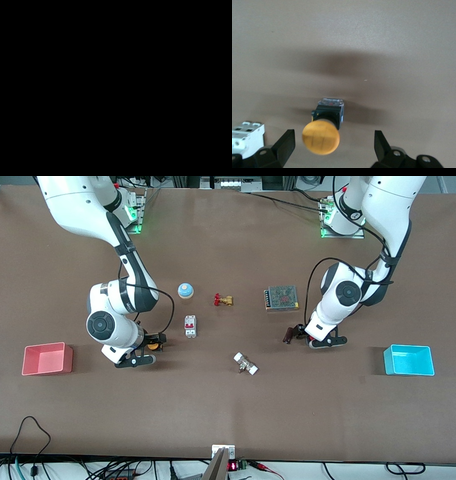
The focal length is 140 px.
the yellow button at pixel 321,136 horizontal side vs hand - Left.
